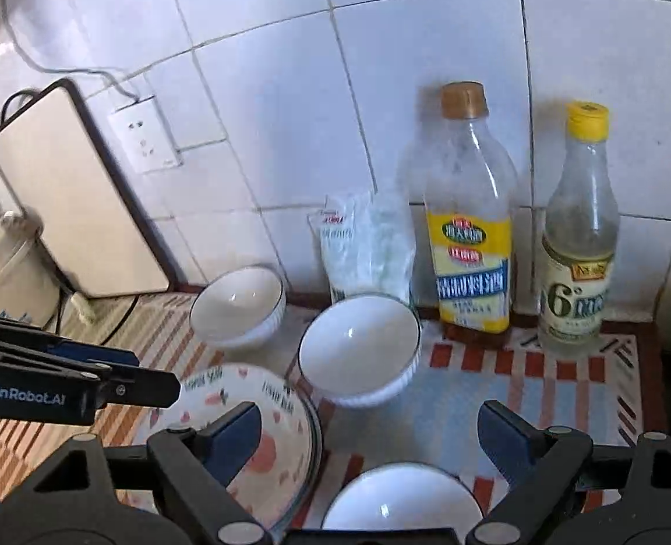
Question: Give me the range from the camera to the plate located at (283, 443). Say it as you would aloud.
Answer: Three hundred seventy-three millimetres.

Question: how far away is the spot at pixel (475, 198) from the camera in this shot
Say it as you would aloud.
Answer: Three hundred twenty-four millimetres.

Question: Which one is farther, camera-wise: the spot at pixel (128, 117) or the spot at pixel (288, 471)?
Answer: The spot at pixel (128, 117).

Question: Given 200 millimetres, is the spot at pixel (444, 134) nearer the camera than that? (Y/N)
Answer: N.

